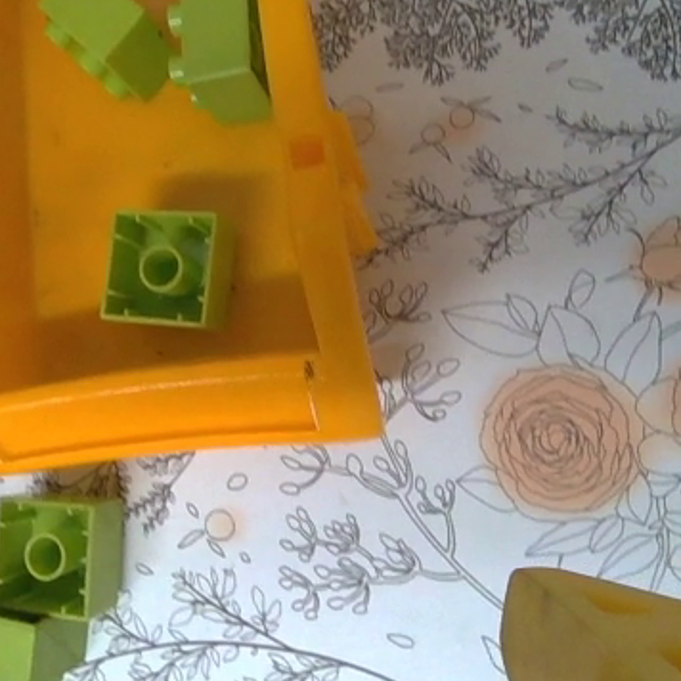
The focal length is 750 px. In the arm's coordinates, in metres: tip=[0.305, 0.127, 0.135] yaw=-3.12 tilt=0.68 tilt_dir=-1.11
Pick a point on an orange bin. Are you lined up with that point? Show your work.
Orange bin: pixel (171, 410)
Spot straight below the gripper: (379, 519)
Offset right in the image: about -0.043 m
Offset up in the image: about 0.029 m
Image right, in the arm's axes = (cos(yaw), sin(yaw)) = (cos(-3.12), sin(-3.12)) = (-1.000, -0.022)
Image up, in the arm's axes = (-sin(yaw), cos(yaw)) = (0.022, -1.000)
Move = offset right * image right + offset up * image up = -0.043 * (-1.000, -0.022) + 0.029 * (0.022, -1.000) = (0.044, -0.028) m
New position = tip + move = (0.305, 0.127) + (0.044, -0.028) = (0.349, 0.099) m
Length of the move = sqrt(0.044^2 + (-0.028)^2) = 0.052 m
Lined up (within 0.02 m)? 0.052 >= 0.02, so no
